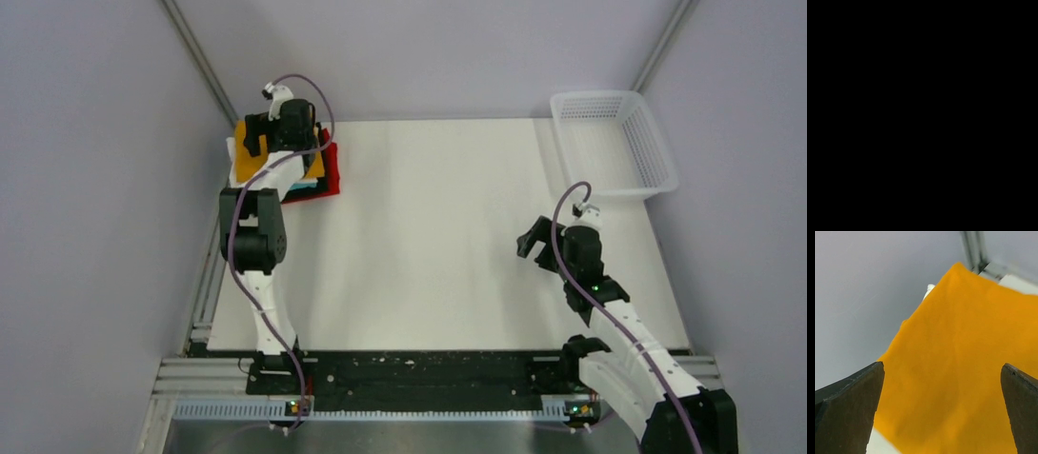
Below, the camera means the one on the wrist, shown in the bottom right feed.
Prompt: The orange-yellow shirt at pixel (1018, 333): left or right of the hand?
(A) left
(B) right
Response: (B) right

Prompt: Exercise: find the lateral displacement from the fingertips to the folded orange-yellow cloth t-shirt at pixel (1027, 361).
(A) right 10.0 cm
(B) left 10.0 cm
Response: (A) right 10.0 cm

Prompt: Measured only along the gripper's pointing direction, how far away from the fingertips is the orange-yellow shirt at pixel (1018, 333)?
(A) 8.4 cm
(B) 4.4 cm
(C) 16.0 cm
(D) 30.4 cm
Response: (A) 8.4 cm

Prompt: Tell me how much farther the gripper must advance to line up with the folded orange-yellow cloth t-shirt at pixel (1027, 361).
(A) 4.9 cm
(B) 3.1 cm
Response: (A) 4.9 cm

